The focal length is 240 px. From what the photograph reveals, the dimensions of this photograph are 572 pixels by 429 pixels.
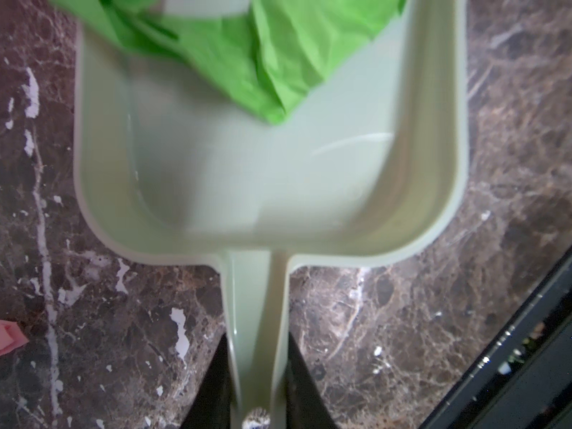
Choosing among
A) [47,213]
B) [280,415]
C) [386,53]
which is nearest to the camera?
[280,415]

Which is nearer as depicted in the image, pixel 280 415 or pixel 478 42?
pixel 280 415

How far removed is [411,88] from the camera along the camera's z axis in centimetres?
9.5

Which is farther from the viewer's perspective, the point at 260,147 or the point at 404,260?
the point at 404,260

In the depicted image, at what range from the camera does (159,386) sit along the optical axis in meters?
0.141

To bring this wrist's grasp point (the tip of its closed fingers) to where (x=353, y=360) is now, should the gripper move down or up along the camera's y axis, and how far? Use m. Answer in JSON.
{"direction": "down", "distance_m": 0.023}

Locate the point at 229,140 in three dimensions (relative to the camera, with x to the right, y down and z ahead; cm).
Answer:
(-2.2, -2.7, 9.0)

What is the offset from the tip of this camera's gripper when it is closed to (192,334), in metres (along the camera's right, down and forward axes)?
(-0.040, 0.015, 0.037)

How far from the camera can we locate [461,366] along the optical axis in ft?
0.440

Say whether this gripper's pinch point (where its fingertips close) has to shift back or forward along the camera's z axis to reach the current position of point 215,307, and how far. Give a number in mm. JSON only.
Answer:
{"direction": "forward", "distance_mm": 33}

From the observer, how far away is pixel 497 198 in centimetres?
11.3

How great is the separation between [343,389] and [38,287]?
18.3cm

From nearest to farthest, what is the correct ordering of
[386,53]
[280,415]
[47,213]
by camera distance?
1. [280,415]
2. [386,53]
3. [47,213]

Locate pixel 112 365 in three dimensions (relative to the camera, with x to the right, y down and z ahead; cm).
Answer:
(-10.7, 8.7, 13.8)

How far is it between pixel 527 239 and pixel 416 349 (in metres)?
0.067

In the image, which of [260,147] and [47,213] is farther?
[47,213]

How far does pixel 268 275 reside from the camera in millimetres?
76

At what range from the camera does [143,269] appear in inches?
4.82

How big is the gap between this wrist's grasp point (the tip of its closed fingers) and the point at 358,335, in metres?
0.061

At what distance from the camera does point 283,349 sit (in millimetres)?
73

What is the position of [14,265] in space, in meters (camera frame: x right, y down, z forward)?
(-0.158, 0.028, 0.122)

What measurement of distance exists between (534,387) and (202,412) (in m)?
0.162

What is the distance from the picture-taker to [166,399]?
0.471 ft

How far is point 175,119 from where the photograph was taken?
0.092 m

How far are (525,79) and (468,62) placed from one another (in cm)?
2.2

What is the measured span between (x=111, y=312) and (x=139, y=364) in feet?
0.113

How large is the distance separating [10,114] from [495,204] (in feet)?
0.752
